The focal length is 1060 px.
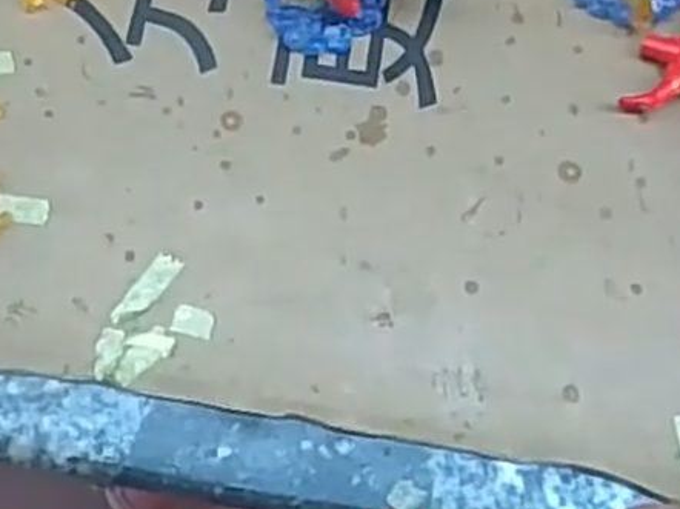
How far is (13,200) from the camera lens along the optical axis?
11.82 inches

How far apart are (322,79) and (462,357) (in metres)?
0.09

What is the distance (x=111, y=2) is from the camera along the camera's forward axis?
0.32 m

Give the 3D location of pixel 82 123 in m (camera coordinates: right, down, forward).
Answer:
(-0.077, -0.039, 0.308)

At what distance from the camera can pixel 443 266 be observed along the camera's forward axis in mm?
302

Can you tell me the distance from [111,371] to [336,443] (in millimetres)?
64

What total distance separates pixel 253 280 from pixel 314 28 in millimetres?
81

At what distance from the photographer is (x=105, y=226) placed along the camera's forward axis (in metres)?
0.30

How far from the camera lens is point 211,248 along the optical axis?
300 millimetres

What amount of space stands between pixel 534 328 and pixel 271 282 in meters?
0.07

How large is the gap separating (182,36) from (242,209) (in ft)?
0.20

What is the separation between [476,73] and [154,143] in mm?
99

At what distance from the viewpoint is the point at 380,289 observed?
0.30 metres

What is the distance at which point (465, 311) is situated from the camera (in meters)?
0.30

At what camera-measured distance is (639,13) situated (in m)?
0.31

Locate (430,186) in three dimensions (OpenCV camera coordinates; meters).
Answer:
(0.026, -0.020, 0.309)

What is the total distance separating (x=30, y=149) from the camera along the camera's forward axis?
30.5 centimetres

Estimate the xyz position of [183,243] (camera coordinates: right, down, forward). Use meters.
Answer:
(-0.045, -0.003, 0.300)
